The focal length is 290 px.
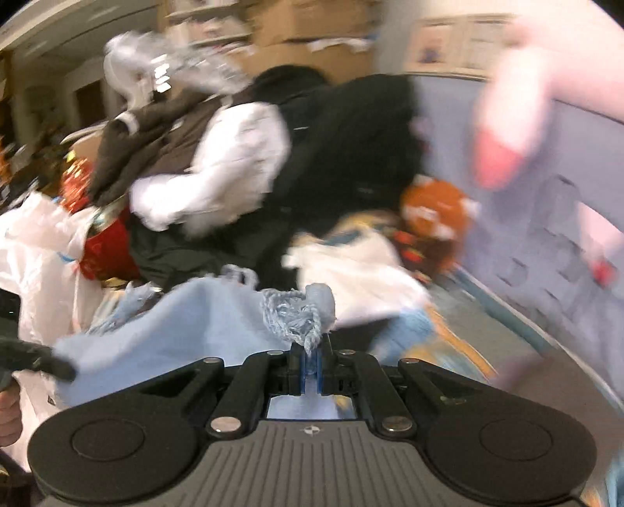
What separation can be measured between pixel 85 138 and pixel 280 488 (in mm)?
1084

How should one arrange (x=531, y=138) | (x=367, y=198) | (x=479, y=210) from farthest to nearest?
(x=367, y=198) → (x=479, y=210) → (x=531, y=138)

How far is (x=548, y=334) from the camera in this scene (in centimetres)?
42.9

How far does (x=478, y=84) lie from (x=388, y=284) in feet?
1.76

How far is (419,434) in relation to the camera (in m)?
0.06

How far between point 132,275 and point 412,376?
2.442 feet

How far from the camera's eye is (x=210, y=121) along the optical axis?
1.849 ft

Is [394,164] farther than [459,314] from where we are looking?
Yes

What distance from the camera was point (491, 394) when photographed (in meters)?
0.06

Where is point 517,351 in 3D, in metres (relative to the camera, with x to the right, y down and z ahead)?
(0.368, 0.142, 0.416)

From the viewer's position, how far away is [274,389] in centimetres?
8.8

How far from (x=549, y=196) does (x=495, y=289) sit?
24.3 centimetres

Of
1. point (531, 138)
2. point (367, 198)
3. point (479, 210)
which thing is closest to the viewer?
point (531, 138)

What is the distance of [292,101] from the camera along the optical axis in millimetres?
619

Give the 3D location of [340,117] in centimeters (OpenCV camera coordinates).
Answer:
(6.0, -36.2, 60.7)

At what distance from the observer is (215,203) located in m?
0.59

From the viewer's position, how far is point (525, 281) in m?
0.48

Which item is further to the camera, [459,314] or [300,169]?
[300,169]

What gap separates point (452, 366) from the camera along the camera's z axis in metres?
0.41

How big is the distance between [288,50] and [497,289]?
0.93 m

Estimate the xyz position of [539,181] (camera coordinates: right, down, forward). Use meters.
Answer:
(0.444, -0.181, 0.422)

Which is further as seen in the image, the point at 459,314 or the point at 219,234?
the point at 219,234

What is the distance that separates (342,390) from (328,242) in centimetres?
54.6
